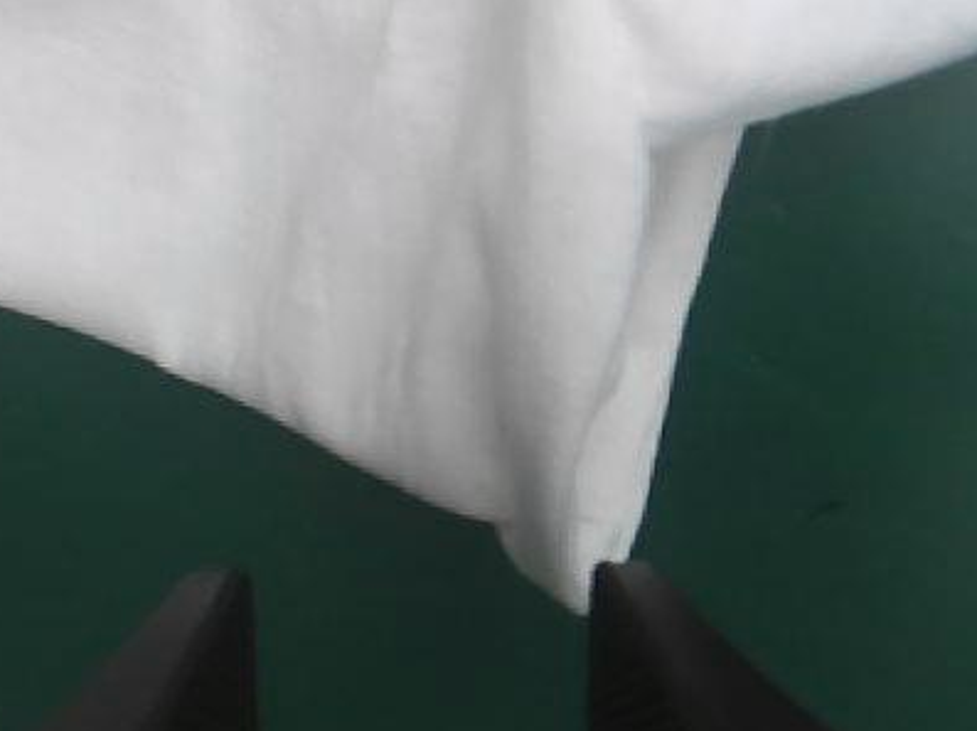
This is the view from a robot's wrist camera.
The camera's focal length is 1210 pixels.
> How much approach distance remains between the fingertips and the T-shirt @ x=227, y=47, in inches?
Still 2.4 inches.
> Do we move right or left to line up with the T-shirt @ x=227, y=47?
Left, no doubt.
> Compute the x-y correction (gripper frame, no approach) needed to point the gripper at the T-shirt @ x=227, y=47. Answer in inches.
It's 0.9 inches to the left and 2.0 inches up.
